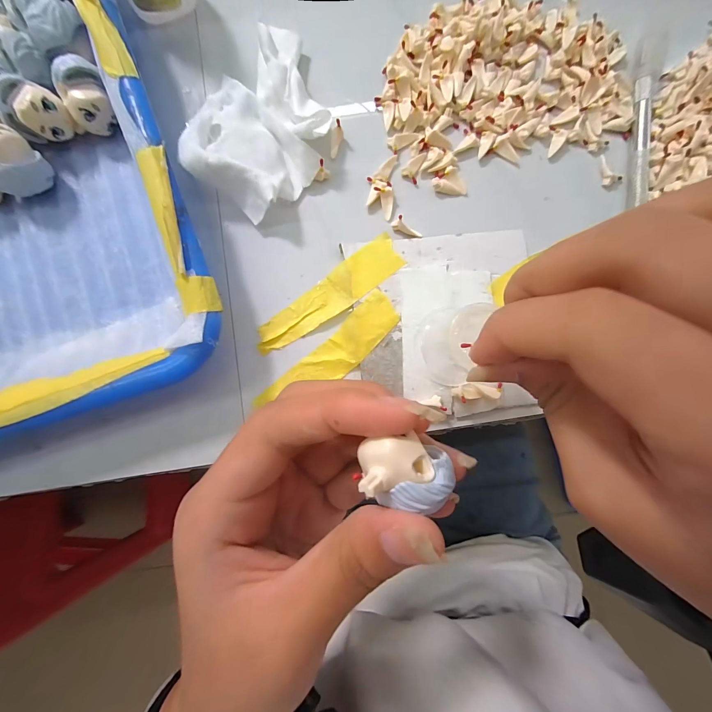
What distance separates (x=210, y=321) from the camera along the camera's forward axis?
0.421 feet

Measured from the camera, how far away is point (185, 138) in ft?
0.473

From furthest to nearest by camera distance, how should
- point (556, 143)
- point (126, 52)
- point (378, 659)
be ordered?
point (378, 659) → point (556, 143) → point (126, 52)

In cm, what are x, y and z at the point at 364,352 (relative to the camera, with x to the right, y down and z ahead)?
(0.4, -0.2, 15.4)

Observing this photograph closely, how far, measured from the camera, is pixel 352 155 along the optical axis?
0.545 ft

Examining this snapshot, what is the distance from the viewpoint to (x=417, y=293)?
0.507 ft

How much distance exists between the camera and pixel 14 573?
0.420 m

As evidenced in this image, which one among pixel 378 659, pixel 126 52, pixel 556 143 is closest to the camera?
pixel 126 52

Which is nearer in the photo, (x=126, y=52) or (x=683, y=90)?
(x=126, y=52)

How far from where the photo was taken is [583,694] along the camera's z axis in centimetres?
17.6

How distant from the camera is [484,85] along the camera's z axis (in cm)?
16.4

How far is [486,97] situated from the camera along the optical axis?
0.542 feet

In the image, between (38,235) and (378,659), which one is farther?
(378,659)

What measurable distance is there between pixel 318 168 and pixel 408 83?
2.63 inches

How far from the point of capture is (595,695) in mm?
173

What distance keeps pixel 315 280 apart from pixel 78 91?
13.3 centimetres

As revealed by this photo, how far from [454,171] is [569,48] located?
0.311 feet

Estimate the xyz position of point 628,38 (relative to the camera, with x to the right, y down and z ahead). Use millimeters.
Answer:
(152, -178, 175)

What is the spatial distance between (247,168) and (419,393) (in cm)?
13.2

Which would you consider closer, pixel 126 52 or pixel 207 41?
pixel 126 52

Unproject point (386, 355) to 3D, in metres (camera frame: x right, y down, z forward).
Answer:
(0.015, 0.000, 0.155)

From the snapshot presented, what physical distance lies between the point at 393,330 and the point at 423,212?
0.217 feet

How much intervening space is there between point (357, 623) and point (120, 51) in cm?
33.6
